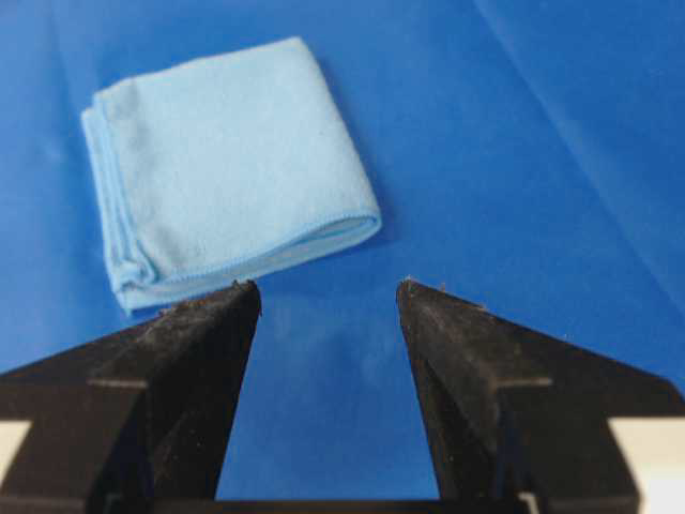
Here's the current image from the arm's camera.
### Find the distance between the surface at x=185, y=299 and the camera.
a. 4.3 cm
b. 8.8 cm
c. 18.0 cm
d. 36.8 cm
d

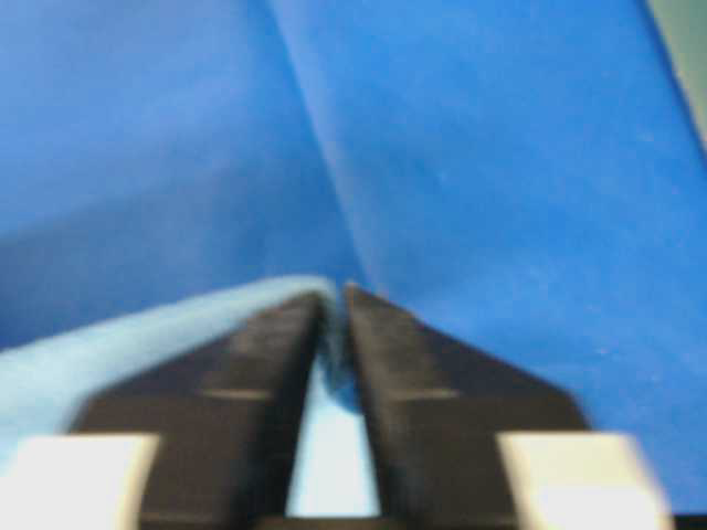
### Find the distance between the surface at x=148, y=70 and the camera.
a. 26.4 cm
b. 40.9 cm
a

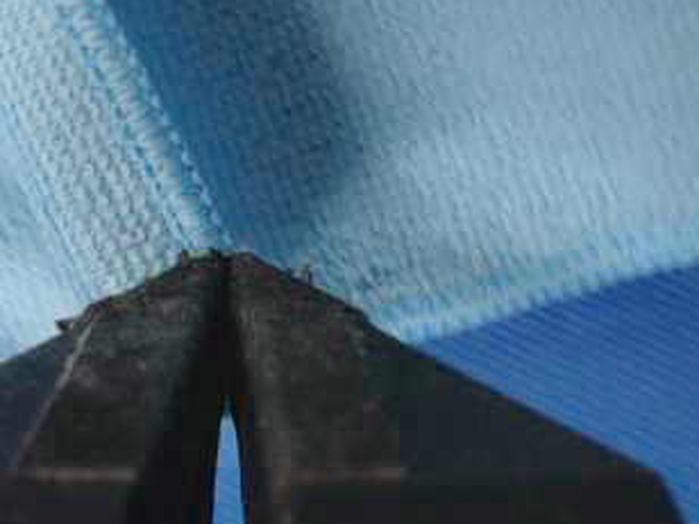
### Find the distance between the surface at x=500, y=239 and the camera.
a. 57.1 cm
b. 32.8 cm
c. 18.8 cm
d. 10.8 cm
c

